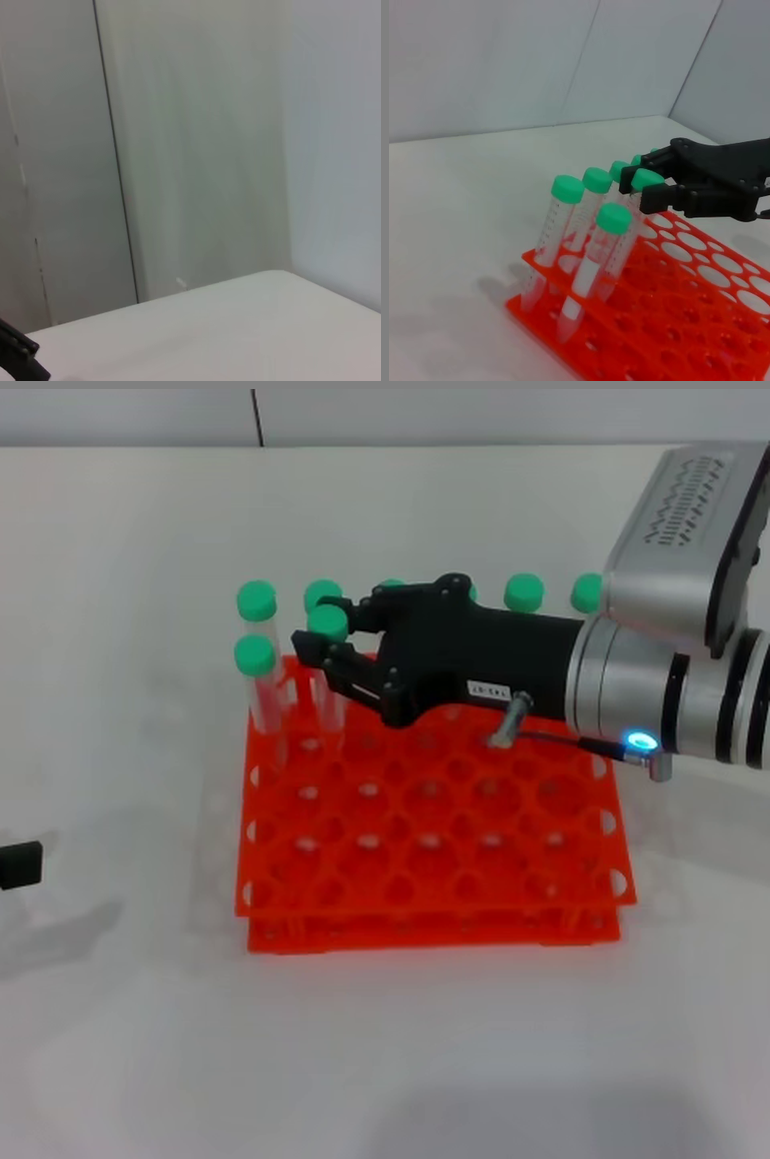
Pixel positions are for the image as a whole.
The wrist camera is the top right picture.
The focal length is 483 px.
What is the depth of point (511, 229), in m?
0.47
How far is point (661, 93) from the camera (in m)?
0.96
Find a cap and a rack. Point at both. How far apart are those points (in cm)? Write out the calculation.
Cap: at (647, 179), depth ≈ 33.7 cm
Rack: at (702, 317), depth ≈ 36.1 cm
Gap in the image plane ≈ 11.1 cm
Depth gap = 36.1 − 33.7 = 2.4 cm
Total distance = √(gap in the image plane² + depth gap²) = √(11.1² + 2.4²) = 11.4 cm
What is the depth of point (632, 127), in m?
0.89
